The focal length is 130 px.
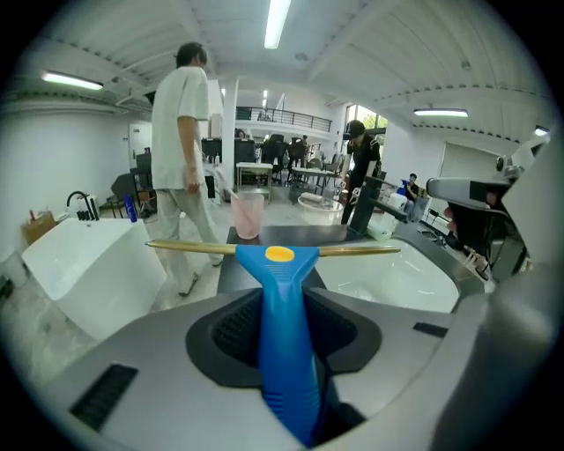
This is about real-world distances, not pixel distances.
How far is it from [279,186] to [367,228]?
3432 millimetres

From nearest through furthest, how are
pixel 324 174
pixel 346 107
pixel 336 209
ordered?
pixel 336 209 → pixel 324 174 → pixel 346 107

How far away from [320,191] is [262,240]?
3369mm

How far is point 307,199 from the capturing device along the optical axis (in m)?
2.060

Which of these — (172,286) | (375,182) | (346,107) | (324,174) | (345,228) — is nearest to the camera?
(375,182)

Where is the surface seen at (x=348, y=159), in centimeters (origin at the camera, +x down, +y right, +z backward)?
(-83.9, 88.8, -156.5)

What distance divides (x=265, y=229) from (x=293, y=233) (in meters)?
0.091

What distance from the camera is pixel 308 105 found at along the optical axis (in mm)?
6341

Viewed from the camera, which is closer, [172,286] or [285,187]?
[172,286]

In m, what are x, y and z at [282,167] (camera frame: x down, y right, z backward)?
(-1.413, 0.027, -3.260)

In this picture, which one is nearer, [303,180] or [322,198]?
[322,198]

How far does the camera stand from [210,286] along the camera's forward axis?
1.158 meters

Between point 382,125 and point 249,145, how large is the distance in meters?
6.089

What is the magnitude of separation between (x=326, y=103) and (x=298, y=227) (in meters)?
9.725

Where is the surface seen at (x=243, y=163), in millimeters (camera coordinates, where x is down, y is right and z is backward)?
(-1371, -863, -2854)

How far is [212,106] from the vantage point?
3.127 metres

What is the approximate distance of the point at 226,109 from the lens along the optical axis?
7.244ft

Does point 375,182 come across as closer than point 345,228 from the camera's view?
Yes

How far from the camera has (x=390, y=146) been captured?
397.8 cm

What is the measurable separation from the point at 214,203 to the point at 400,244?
121.20 inches

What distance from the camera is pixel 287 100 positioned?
6.149 m

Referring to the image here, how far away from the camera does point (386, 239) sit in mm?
419

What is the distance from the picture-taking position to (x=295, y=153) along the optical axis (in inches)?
120.95
